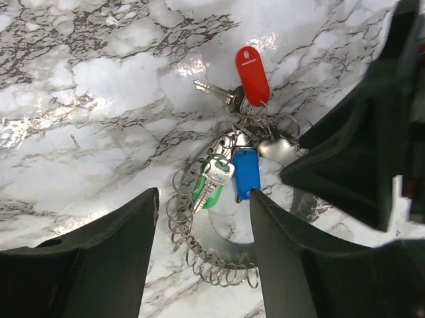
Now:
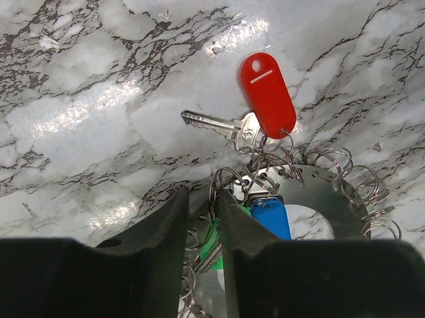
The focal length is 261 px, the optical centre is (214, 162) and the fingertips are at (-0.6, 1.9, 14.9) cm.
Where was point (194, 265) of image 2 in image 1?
[191, 202]
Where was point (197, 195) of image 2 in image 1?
[199, 143]
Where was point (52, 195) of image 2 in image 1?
[94, 131]
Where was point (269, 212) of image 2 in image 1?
[245, 157]
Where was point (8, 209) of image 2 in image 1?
[60, 138]
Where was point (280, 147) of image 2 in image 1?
[259, 114]
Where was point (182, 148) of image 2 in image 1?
[192, 106]
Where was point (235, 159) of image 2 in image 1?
[228, 119]
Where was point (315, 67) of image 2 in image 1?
[283, 62]
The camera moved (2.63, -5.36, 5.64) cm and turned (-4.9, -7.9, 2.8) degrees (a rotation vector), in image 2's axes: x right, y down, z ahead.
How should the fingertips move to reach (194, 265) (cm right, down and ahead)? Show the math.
Same point in image 1: (191, 202)
Lens distortion: small
Without the rotation = (191, 202) rotated by (4.9, 7.9, -2.8) degrees = (229, 179)
Disparity in y = 179 − 265 = -86 px
Pixels from centre = 179 − 162 = 17 px
Depth = (focal length × move down − pixels from centre × move ahead) ÷ disparity = (261 × (-5.36) − 17 × 5.64) ÷ (-86) = (-1398.96 − 95.88) ÷ (-86) = -1494.84 ÷ (-86) = 17.4 cm
Right of the camera = (x − centre x) × depth ÷ focal length = (194 − 214) × 17.4 ÷ 261 = -1.3 cm
Down from the camera = (y − centre y) × depth ÷ focal length = (265 − 162) × 17.4 ÷ 261 = 6.9 cm
Offset = (right, down, depth) − fingertips = (-1.3, 6.9, 17.4) − (-0.6, 1.9, 14.9) = (-0.7, 5.0, 2.5) cm
If I closed now, would that point be between the fingertips? no
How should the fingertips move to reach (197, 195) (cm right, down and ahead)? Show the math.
Same point in image 1: (199, 143)
Lens distortion: small
Without the rotation = (199, 143) rotated by (4.9, 7.9, -2.8) degrees = (234, 120)
Disparity in y = 120 − 195 = -75 px
Pixels from centre = 120 − 162 = -42 px
Depth = (focal length × move down − pixels from centre × move ahead) ÷ disparity = (261 × (-5.36) − (-42) × 5.64) ÷ (-75) = (-1398.96 − (-236.88)) ÷ (-75) = -1162.08 ÷ (-75) = 15.5 cm
Right of the camera = (x − centre x) × depth ÷ focal length = (197 − 214) × 15.5 ÷ 261 = -1.0 cm
Down from the camera = (y − centre y) × depth ÷ focal length = (195 − 162) × 15.5 ÷ 261 = 2.0 cm
Offset = (right, down, depth) − fingertips = (-1.0, 2.0, 15.5) − (-0.6, 1.9, 14.9) = (-0.4, 0.1, 0.6) cm
If I closed now, would that point be between the fingertips? yes
